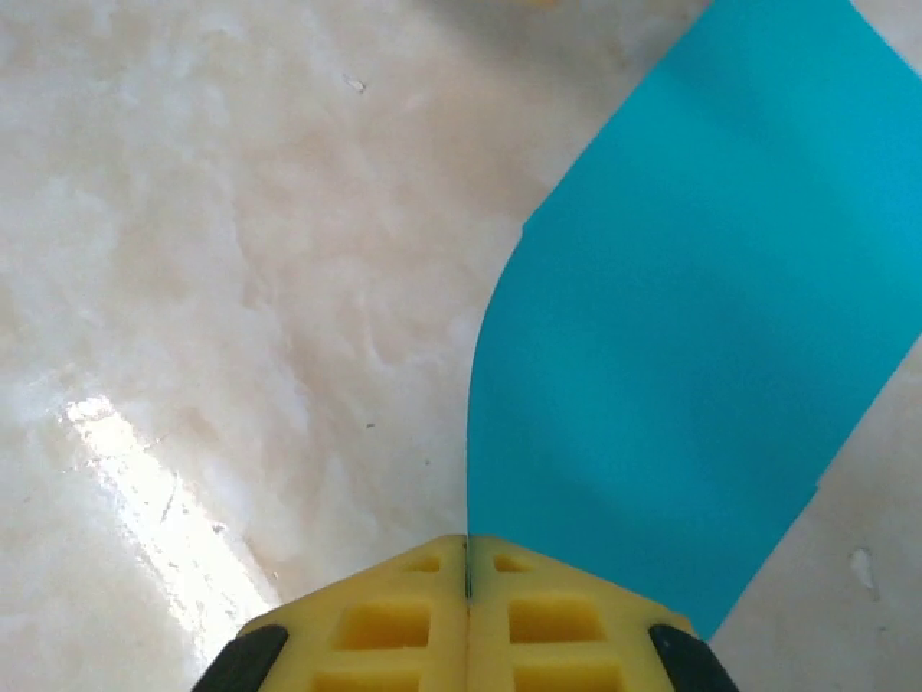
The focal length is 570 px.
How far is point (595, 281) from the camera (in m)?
0.145
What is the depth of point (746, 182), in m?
0.149
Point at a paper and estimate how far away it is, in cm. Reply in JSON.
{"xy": [706, 309], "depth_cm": 14.3}
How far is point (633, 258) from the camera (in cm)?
14.6
